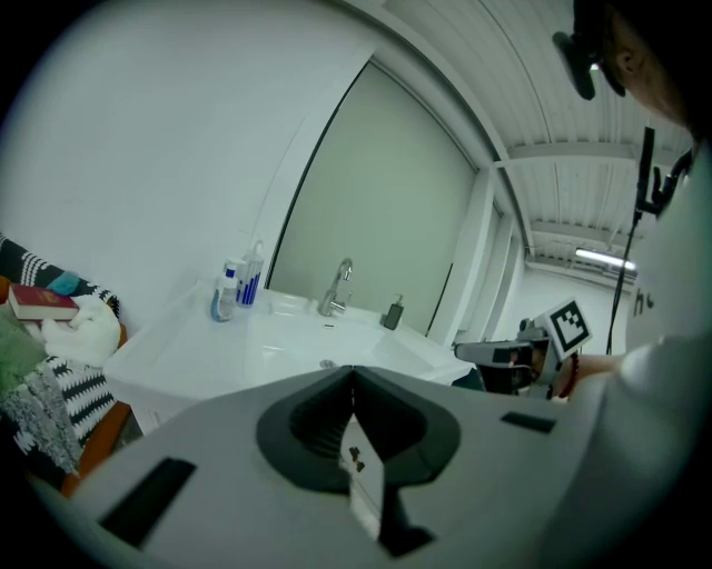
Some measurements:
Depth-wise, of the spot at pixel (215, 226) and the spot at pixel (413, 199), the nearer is the spot at pixel (215, 226).
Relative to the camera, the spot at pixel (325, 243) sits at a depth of 0.889 m.
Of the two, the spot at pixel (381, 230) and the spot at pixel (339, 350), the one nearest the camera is the spot at pixel (339, 350).
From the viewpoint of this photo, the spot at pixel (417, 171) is 1.060 m away.
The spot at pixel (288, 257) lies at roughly 0.814 m from the camera.
